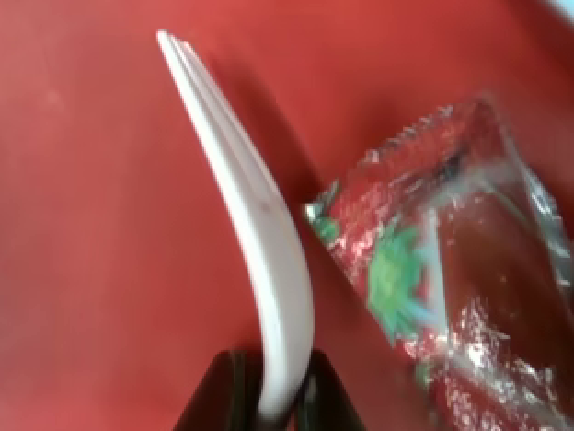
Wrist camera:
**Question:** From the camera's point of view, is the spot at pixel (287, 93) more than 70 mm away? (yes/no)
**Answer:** Yes.

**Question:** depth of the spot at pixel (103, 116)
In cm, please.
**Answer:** About 9.3 cm.

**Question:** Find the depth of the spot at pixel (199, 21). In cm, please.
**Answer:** About 9.1 cm.

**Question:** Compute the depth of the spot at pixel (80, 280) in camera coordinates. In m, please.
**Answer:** About 0.097 m.

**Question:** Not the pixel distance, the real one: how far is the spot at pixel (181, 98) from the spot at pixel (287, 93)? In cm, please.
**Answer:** About 1.7 cm.

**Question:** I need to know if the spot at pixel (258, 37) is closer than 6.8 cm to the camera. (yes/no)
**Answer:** No.

